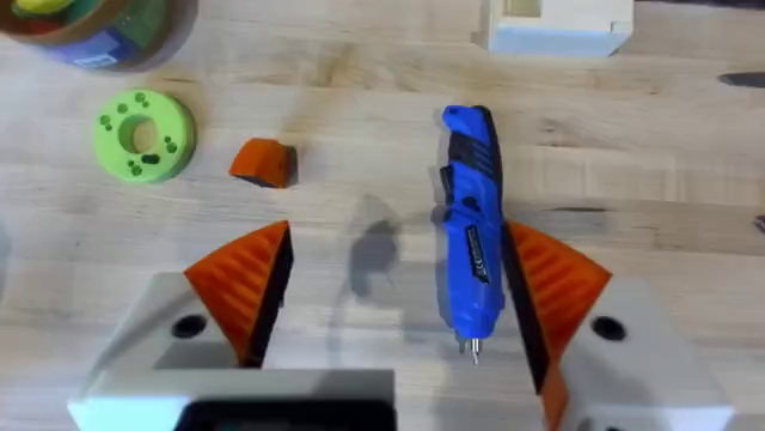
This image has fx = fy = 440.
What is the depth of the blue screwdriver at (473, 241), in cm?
40.0
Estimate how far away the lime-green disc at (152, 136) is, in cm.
39.6
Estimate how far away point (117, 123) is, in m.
0.405
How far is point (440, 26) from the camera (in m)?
0.425
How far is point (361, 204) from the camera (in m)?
0.416
